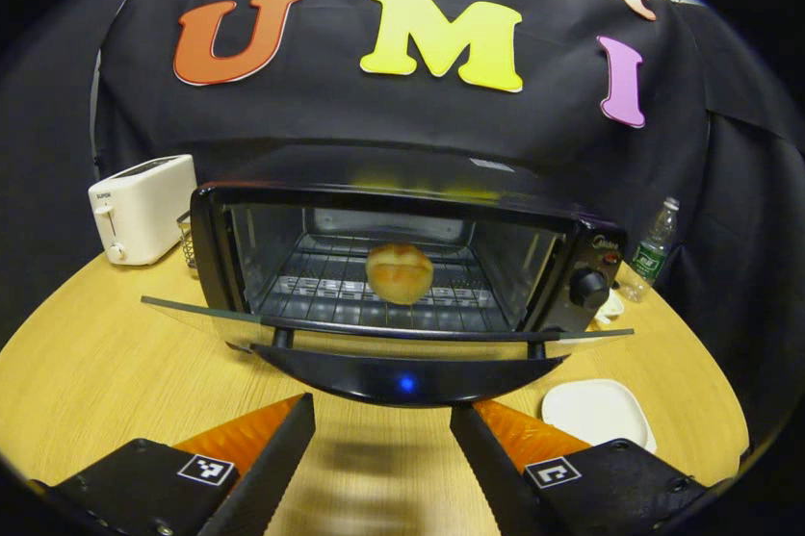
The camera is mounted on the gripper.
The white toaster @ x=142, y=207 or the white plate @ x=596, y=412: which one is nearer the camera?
the white plate

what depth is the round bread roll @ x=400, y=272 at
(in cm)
26.6 cm

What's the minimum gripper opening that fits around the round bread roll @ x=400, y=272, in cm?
5.9 cm

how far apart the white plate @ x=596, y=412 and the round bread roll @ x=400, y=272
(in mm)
249 mm

